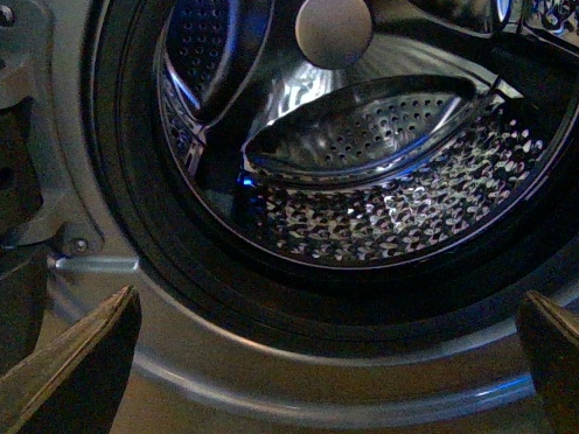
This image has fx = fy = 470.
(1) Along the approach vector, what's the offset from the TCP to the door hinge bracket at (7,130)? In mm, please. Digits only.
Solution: 143
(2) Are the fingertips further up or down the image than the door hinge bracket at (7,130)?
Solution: down
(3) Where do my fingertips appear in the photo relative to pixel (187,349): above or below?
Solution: above
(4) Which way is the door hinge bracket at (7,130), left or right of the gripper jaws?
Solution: left
